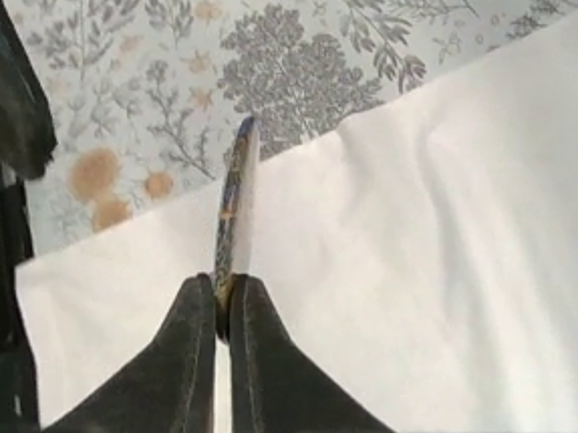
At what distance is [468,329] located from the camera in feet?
1.313

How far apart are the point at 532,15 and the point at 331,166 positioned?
0.146 metres

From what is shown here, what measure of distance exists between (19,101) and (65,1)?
0.569m

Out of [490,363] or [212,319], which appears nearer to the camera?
[212,319]

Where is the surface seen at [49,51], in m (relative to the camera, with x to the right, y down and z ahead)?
(-0.189, -0.130, 0.608)

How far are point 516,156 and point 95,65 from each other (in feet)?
1.040

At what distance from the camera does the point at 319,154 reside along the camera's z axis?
1.552 ft

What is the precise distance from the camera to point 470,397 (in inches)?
15.23

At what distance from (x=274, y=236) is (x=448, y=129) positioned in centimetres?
11.5

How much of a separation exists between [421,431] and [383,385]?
0.096 ft

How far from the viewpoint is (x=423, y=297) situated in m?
0.415

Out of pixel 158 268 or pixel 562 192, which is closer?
pixel 562 192

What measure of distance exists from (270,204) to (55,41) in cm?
25.7

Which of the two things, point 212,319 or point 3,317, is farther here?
point 3,317

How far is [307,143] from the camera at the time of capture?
479mm

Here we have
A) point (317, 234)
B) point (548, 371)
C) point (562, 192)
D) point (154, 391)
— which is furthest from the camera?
point (317, 234)

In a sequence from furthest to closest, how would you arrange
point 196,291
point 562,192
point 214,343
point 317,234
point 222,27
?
point 222,27 → point 317,234 → point 562,192 → point 196,291 → point 214,343

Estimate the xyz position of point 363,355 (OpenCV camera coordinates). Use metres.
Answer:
(0.038, 0.071, 0.414)

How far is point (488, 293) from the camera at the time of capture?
40.4 centimetres

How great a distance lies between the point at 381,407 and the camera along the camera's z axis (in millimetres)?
401

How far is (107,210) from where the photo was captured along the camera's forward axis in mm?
520

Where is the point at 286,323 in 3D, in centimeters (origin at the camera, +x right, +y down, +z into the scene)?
(-0.2, 5.8, 43.7)

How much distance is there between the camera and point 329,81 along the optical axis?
49.8 centimetres
